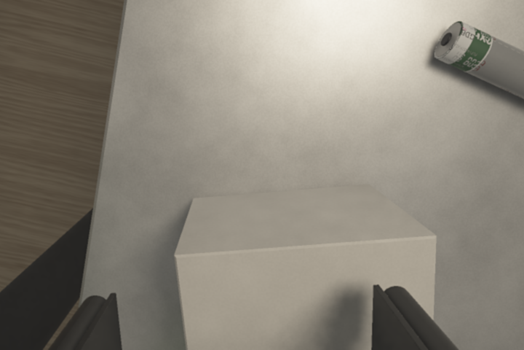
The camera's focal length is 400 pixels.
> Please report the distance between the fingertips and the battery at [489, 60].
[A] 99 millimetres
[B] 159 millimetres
[B]
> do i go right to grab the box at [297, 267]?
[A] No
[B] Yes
[B]
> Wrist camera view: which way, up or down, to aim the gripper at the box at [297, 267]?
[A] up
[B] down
[A]
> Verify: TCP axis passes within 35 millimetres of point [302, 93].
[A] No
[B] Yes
[A]
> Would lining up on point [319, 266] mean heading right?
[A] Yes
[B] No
[A]
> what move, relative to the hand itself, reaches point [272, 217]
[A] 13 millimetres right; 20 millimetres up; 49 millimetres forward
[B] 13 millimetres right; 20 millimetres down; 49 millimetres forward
[A]
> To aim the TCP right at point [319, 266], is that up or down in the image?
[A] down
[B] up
[B]
